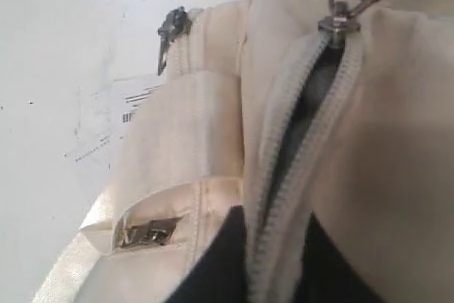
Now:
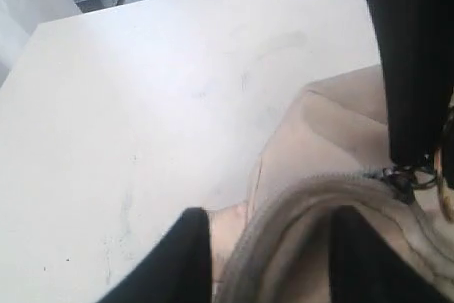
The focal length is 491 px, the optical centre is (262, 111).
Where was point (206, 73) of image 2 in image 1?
out of view
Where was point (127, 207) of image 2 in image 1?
[108, 62]
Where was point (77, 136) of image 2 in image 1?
out of view
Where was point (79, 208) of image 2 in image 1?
[51, 55]
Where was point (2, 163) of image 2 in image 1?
out of view
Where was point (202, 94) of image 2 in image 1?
out of view
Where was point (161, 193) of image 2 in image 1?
[149, 54]
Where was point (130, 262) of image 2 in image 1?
[105, 115]
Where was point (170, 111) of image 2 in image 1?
out of view
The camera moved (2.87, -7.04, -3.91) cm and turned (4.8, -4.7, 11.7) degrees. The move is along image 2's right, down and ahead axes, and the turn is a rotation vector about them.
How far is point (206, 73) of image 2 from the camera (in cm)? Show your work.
Same point in image 1: out of view, so can't triangulate
Depth by eye ≈ 54.7 cm
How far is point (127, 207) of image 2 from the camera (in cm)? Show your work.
Same point in image 1: (108, 62)
Lens distortion: small
With the camera's turn undone = (108, 62) rotated by (-4.8, 4.7, -11.7) degrees = (149, 131)
Shift in y = 131 - 207 = -76 px
Pixels from centre = 131 - 111 = 20 px
Depth = (focal length * move down - pixels from centre * move ahead) / shift = (491 * (-7.04) - 20 * (-3.91)) / (-76) = (-3456.64 - (-78.2)) / (-76) = -3378.44 / (-76) = 44.5 cm
